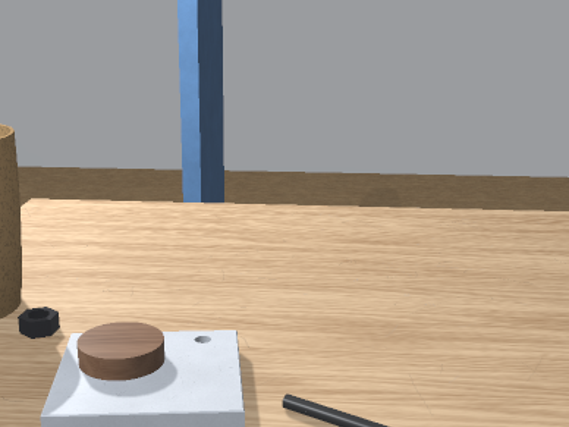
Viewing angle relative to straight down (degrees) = 74
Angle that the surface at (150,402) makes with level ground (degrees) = 0
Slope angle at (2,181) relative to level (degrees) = 89
